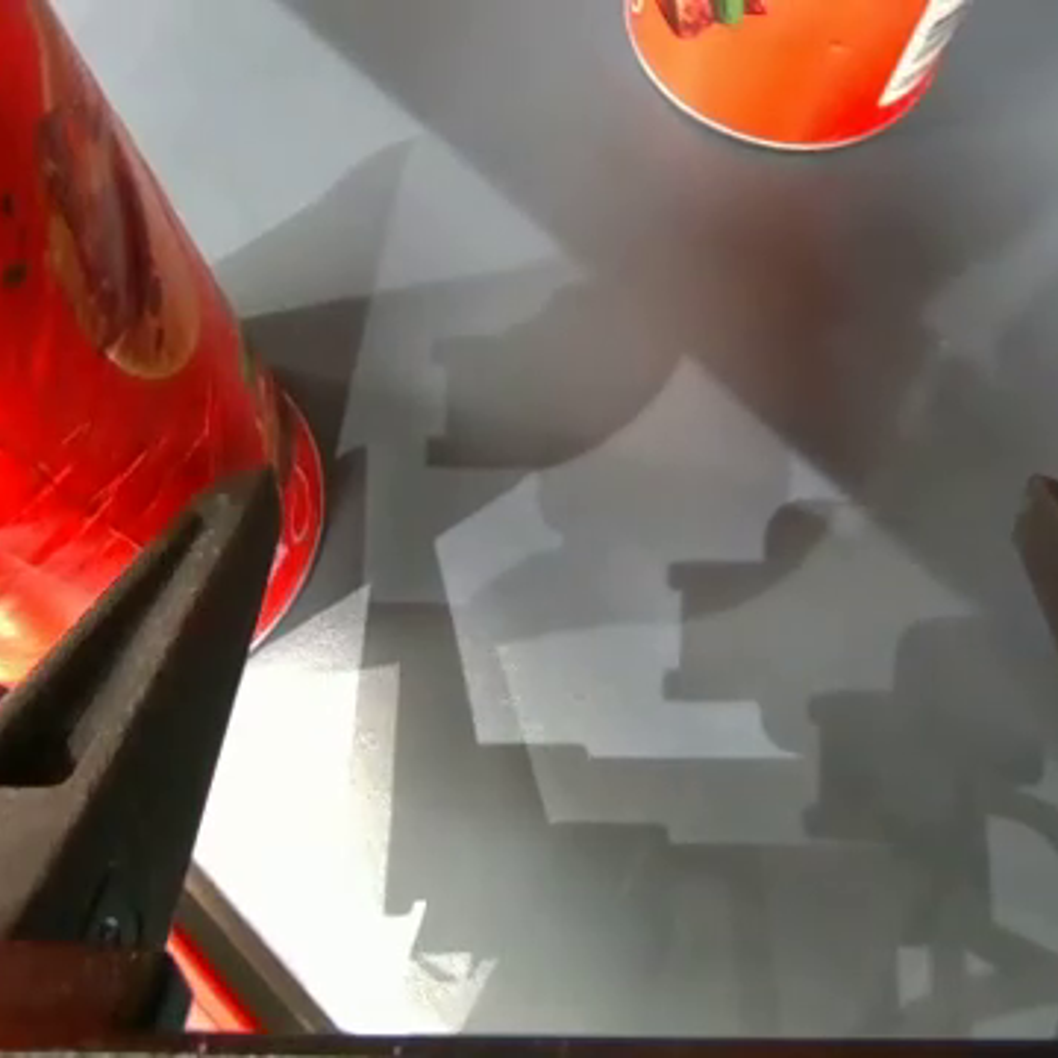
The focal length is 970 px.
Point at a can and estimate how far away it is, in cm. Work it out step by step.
Location: (797, 74)
Opposite edges: (650, 74), (933, 74)
Apparent size = 933 - 650 = 283 px
Physical size ≈ 6.0 cm
Depth = focal length * physical size / apparent size = 970 * 6.0 / 283 = 20.6 cm
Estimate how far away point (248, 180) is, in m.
0.22
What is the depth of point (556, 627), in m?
0.18
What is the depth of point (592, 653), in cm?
18.3
